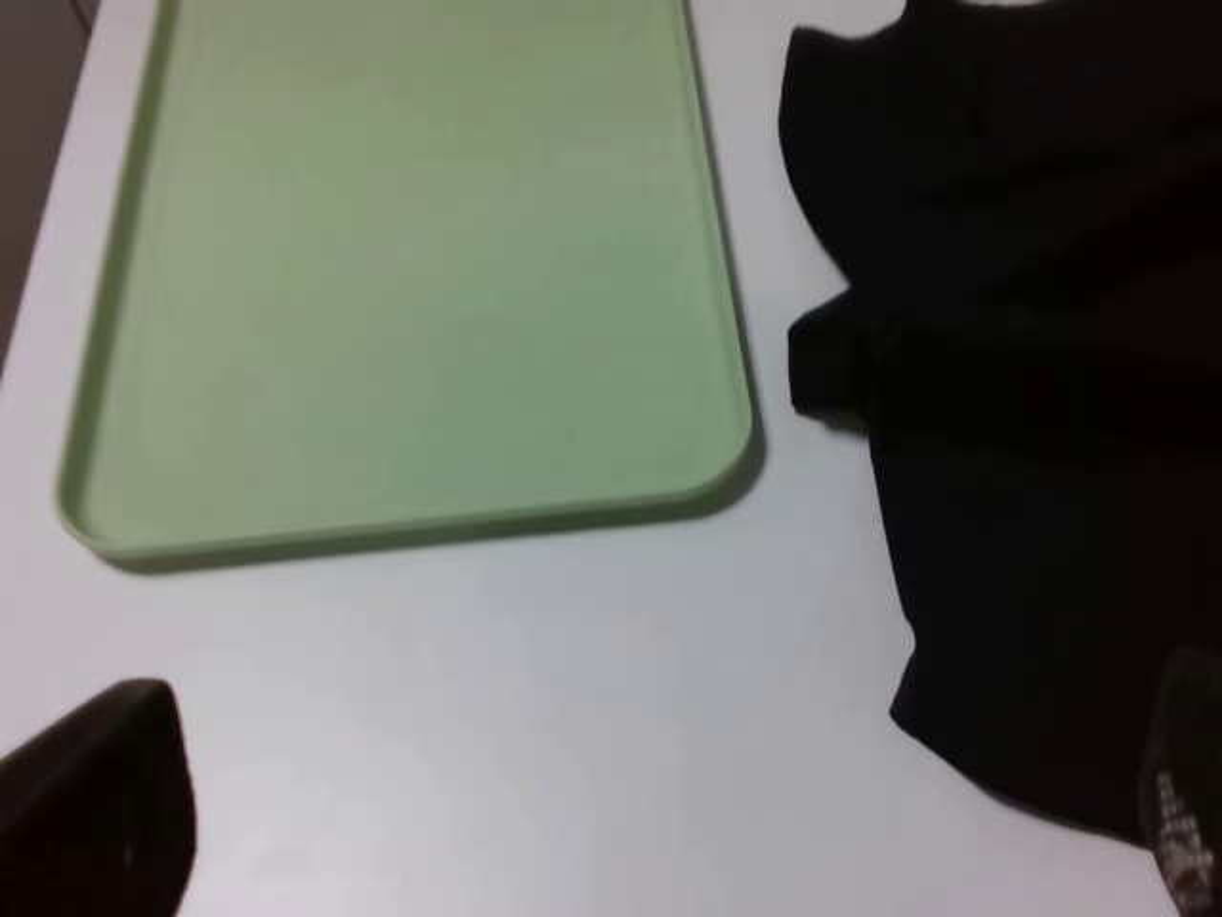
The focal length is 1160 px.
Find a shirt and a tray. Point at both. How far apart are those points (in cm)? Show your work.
Shirt: at (1032, 383), depth ≈ 41.5 cm
Tray: at (403, 270), depth ≈ 50.8 cm
Difference across the image ≈ 24.6 cm
Depth difference = 50.8 - 41.5 = 9.3 cm
Total distance = √(difference across the image² + depth difference²) = √(24.6² + 9.3²) = 26.3 cm
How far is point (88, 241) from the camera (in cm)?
53.2
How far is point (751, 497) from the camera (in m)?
0.439
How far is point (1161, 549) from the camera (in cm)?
41.0
